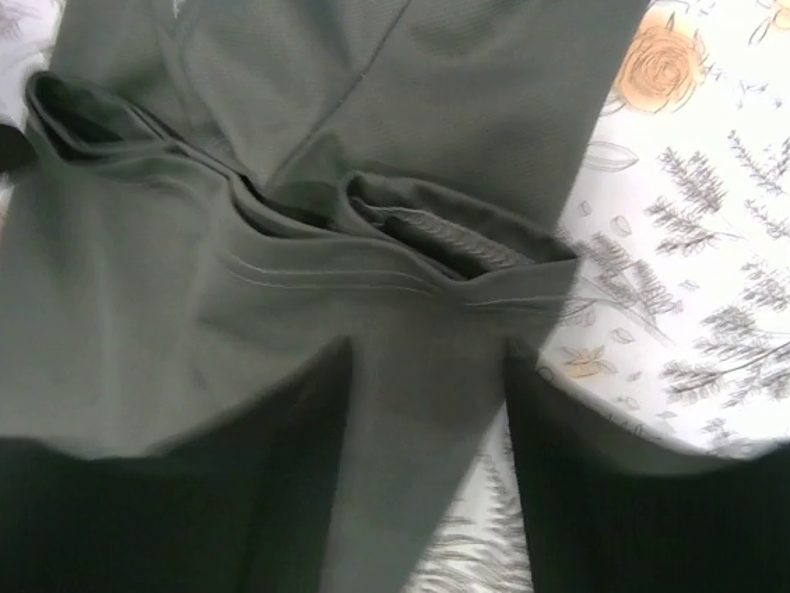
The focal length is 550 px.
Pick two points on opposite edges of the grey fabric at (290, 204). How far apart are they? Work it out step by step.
Physical size ≈ 20.1 cm
Endpoints: (30, 125), (568, 290)
Size in the image = √((568 − 30)² + (290 − 125)²) = 563 px
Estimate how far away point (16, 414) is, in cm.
23.5
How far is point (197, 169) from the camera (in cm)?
19.0
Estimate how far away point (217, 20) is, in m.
0.17
